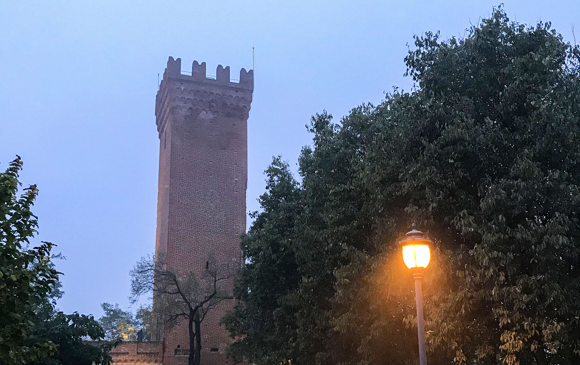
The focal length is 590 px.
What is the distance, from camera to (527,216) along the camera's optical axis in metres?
12.3

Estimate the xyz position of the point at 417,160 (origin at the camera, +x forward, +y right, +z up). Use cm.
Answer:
(1351, 290, 50)

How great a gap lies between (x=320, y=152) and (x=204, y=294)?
19.1 metres

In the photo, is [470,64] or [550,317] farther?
[470,64]

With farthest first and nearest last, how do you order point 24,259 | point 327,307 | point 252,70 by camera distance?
point 252,70
point 327,307
point 24,259

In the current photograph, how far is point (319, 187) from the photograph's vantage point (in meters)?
18.0

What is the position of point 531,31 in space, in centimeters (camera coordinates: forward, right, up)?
(1352, 552, 345)

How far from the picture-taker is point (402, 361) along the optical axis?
14.3 metres

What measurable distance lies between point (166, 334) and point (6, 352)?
92.7 feet

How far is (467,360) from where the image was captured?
494 inches

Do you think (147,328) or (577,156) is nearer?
(577,156)

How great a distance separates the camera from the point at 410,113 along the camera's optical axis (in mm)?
14133

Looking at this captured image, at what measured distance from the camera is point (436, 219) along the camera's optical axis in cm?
1302

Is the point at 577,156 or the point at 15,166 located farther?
the point at 577,156

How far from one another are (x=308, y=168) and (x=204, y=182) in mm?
18908

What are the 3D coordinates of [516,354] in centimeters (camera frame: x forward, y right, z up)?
(1144, 439, -332)

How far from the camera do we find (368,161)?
1562 centimetres

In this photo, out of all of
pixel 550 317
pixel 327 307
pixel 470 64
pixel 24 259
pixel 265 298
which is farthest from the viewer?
pixel 265 298

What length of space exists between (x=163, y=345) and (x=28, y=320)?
27852mm

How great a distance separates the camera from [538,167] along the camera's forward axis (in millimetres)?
11641

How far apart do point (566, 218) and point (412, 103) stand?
15.3 ft

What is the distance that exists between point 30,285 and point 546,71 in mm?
10887

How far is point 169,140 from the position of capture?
39.3 metres
